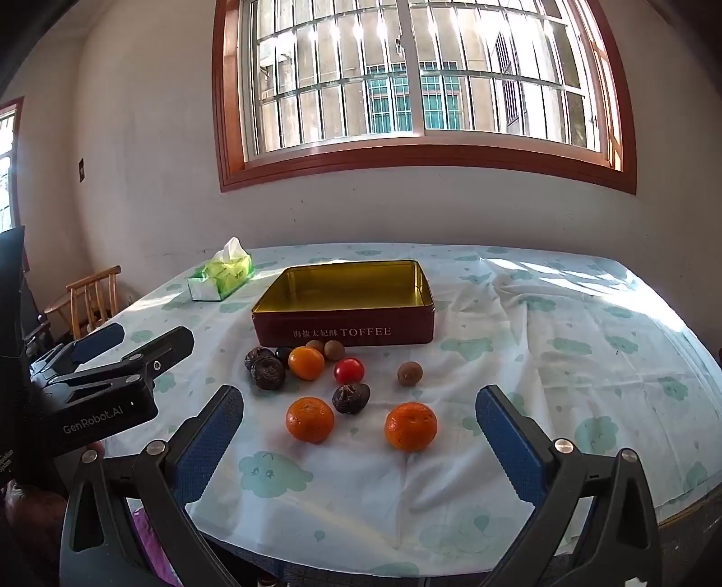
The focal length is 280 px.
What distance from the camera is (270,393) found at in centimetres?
27.7

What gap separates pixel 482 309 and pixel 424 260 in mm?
251

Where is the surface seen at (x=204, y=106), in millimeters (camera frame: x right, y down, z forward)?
(-652, -843, 800)

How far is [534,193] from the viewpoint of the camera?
66.1 cm

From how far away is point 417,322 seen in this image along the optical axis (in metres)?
0.33

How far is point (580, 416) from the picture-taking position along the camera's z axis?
19.2 cm

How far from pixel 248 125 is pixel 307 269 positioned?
91.2 cm

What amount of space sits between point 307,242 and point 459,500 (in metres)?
0.93

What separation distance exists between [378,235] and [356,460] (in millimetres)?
767

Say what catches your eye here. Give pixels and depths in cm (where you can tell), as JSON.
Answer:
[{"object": "cloud-print tablecloth", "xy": [564, 361], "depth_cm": 26.6}, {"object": "open red toffee tin", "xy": [343, 332], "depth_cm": 33.9}, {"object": "green tissue box", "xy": [221, 276], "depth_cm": 50.7}, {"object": "wooden chair", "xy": [90, 300]}, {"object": "red tomato", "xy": [349, 370], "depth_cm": 27.2}, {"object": "smaller orange fruit", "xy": [306, 362], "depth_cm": 28.7}]

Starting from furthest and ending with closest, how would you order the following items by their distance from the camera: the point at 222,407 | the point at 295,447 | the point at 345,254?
1. the point at 345,254
2. the point at 295,447
3. the point at 222,407

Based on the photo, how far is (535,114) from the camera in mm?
691

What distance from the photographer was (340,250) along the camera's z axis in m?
0.74

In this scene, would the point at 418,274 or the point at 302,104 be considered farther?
the point at 302,104

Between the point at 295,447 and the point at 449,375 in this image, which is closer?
the point at 295,447

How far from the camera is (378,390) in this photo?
271 mm

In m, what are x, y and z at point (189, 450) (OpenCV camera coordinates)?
(-0.050, 0.042, 0.062)

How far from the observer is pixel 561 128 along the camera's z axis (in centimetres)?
67.5
